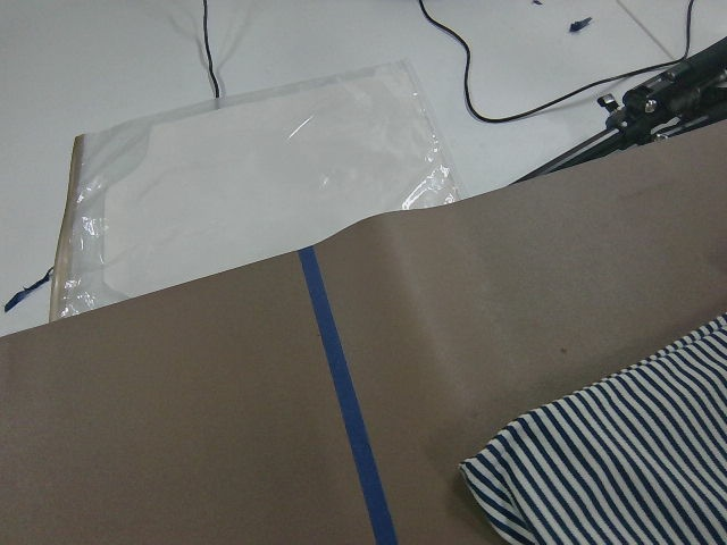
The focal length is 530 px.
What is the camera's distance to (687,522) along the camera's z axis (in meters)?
0.233

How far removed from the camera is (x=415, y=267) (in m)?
0.326

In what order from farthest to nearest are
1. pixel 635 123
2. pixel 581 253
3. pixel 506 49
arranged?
1. pixel 506 49
2. pixel 635 123
3. pixel 581 253

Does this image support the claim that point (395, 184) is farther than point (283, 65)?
No

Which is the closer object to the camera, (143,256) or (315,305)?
(315,305)

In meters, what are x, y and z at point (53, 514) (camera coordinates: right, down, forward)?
(-0.163, 0.126, 0.276)

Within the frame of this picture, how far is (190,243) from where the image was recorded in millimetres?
480

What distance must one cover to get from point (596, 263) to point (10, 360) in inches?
14.22

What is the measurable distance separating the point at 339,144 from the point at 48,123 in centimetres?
33.7

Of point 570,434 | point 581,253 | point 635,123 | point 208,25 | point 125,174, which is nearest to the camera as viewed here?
point 570,434

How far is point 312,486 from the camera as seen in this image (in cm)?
27.0

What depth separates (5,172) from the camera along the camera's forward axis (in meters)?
0.559

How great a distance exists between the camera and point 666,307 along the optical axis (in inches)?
11.72

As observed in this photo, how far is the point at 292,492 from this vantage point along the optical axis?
26.9 cm

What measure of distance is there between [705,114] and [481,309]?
327 mm

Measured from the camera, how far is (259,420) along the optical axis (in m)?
0.290

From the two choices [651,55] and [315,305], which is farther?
[651,55]

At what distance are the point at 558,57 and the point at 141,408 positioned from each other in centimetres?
52.5

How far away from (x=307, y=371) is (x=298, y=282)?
0.195ft

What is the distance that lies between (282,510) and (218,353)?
97 millimetres

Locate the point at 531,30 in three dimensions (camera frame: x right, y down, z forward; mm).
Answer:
(186, -274, 588)

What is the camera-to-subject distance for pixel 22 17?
70.1 centimetres

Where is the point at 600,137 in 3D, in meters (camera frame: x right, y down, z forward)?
(0.207, -0.121, 0.464)
